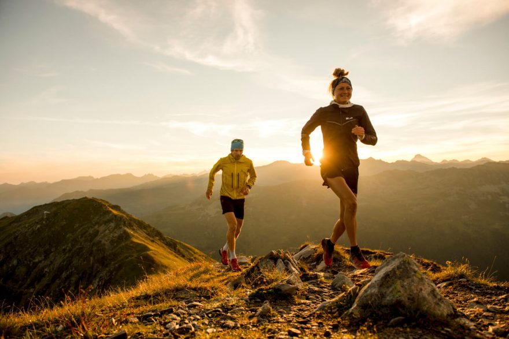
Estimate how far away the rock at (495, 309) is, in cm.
361.5
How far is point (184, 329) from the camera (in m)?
3.418
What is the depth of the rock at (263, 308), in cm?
401.2
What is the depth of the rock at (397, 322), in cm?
310.0
